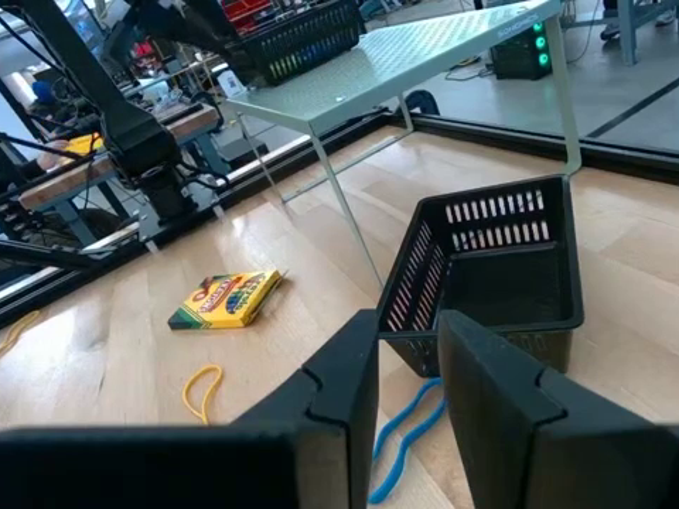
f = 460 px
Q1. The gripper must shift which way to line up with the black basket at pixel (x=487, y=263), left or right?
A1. right

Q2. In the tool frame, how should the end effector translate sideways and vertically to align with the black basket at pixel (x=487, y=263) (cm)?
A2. 8.0 right; 7.9 down

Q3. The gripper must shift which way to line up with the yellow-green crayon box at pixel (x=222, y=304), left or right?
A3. left

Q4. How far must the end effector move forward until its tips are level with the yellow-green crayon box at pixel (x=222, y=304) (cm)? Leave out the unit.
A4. 29.8

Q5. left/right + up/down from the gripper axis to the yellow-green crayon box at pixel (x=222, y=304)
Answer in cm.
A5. 15.2 left; 14.5 down

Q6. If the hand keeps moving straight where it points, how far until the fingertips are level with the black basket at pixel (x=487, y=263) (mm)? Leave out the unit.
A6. 238

